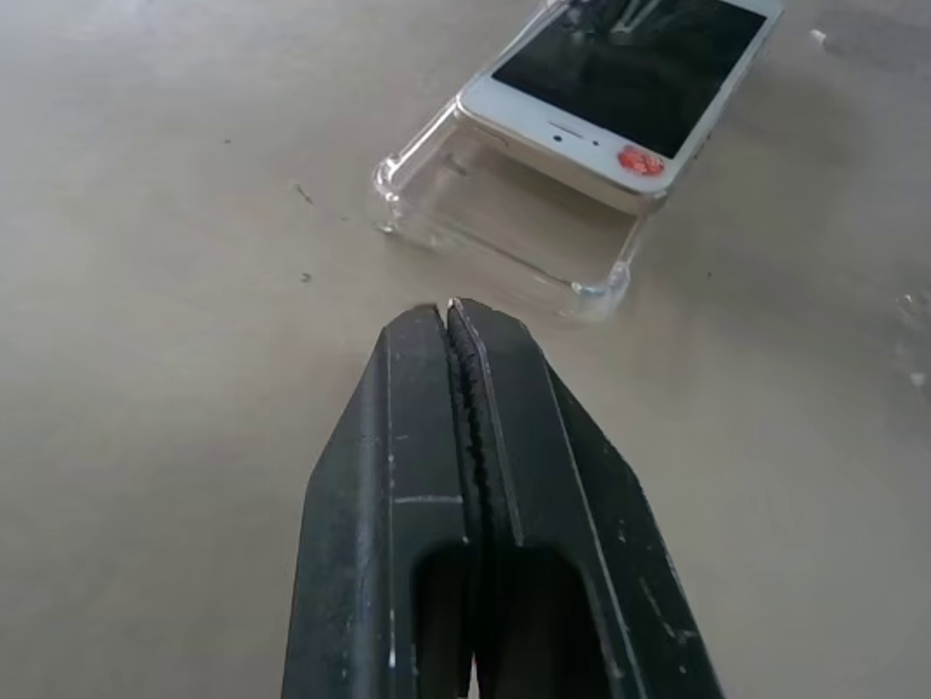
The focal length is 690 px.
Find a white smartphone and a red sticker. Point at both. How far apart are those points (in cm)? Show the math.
White smartphone: at (611, 122), depth ≈ 17.0 cm
Red sticker: at (633, 160), depth ≈ 16.2 cm
Gap in the image plane ≈ 1.1 cm
Depth gap = 17.0 - 16.2 = 0.8 cm
Distance = sqrt(gap in the image plane^2 + depth gap^2) = sqrt(1.1^2 + 0.8^2) = 1.4 cm
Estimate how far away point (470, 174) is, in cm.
17.4
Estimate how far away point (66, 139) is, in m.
0.168
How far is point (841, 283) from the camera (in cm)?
16.2
